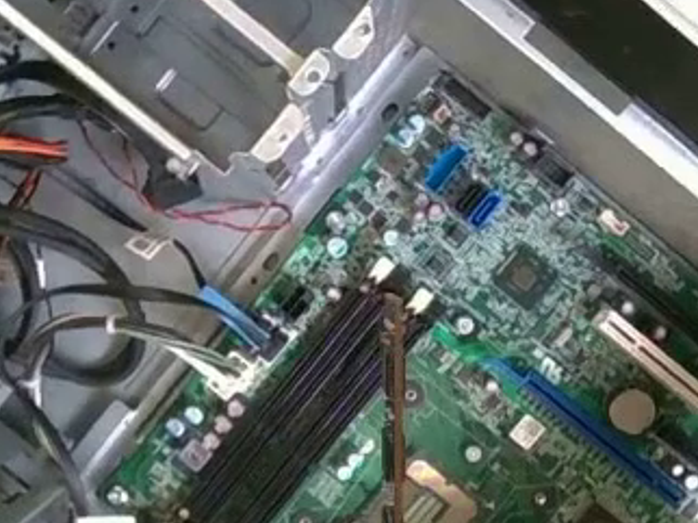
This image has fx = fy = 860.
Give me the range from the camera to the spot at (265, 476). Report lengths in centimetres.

37.2 cm, roughly.

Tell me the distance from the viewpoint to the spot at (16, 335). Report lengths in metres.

I'd estimate 0.356 m.

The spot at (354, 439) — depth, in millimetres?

Around 377 mm.

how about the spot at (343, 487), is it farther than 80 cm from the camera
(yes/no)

No.

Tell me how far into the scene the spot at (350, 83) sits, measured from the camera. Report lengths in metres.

Close to 0.325 m.

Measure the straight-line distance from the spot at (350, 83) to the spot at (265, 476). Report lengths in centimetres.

It comes to 17.1 cm.

